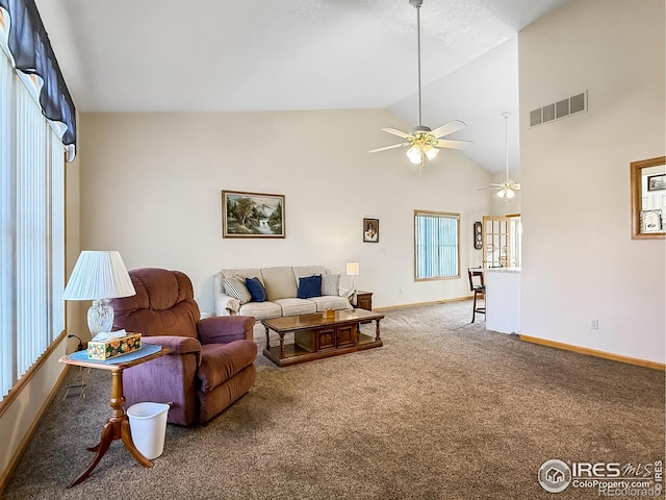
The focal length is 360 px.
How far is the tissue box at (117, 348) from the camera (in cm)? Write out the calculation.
Edges: (87, 353), (141, 340)
Physical size ≈ 31.2 cm
Size in the image = √((141 − 87)² + (353 − 340)²) = 56 px
Depth = focal length × physical size / size in the image = 360 × 31.2 / 56 = 200.6 cm
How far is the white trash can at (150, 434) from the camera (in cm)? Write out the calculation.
Edges: (149, 401), (149, 460)
Physical size ≈ 33.7 cm
Size in the image = 460 − 401 = 59 px
Depth = focal length × physical size / size in the image = 360 × 33.7 / 59 = 205.6 cm
